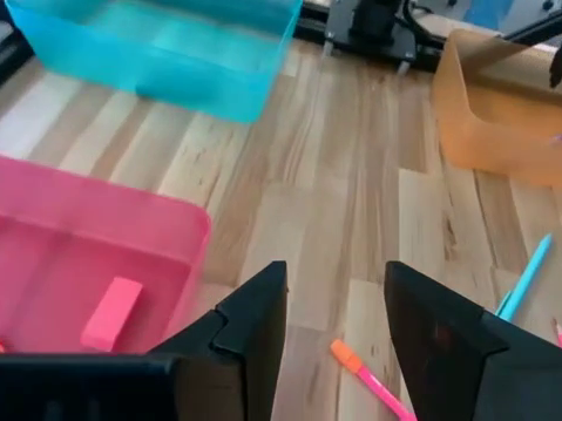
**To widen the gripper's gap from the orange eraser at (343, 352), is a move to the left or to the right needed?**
left

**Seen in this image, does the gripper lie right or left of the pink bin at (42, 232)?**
right

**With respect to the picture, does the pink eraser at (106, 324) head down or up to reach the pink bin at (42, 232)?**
up

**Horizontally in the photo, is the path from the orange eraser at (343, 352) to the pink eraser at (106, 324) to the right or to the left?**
left

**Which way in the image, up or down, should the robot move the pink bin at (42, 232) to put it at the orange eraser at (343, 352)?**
down

